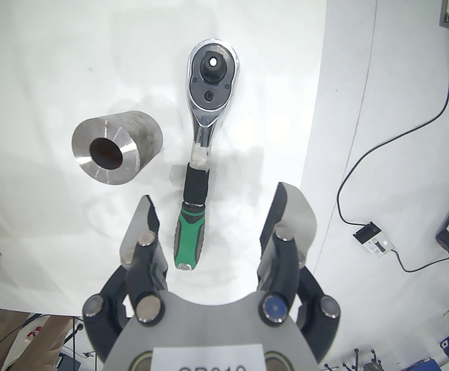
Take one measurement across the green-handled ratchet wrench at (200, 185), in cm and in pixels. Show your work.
Actual size ≈ 19.7 cm
Endpoints: (191, 270), (216, 39)
Size in pixels = √((216 − 191)² + (270 − 39)²) = 232 px
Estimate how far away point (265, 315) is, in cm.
5.5
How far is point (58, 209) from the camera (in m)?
0.171
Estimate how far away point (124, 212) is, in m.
0.175
